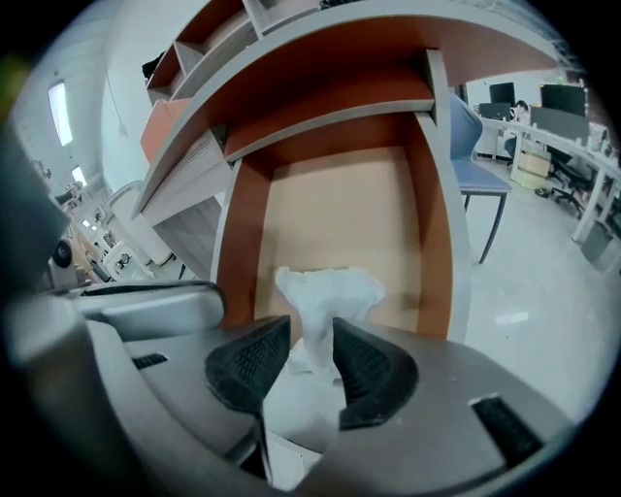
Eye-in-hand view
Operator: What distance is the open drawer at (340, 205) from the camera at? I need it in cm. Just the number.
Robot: 14.9
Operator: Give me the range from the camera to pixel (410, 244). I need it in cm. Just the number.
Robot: 11.7
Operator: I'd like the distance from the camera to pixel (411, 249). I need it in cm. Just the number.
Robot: 11.6
